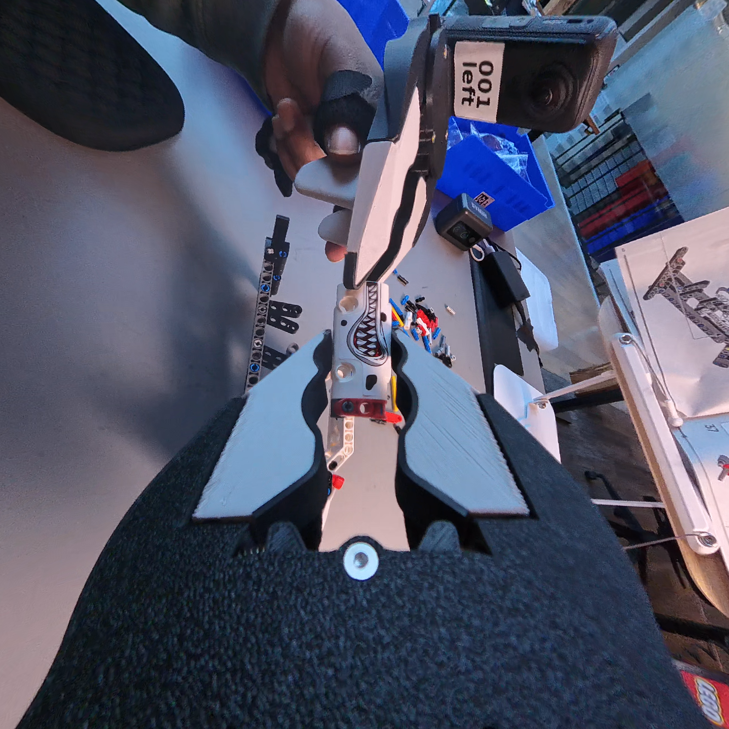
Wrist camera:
* **spatial distance the point at (114,508) to the grey table at (98,315):** 122 mm.
* **viewer distance to the grey table at (98,315):** 202 mm.
* **the point at (114,508) camera distance:** 175 mm.
* **farthest of the point at (591,546) and the point at (39,624):** The point at (39,624).
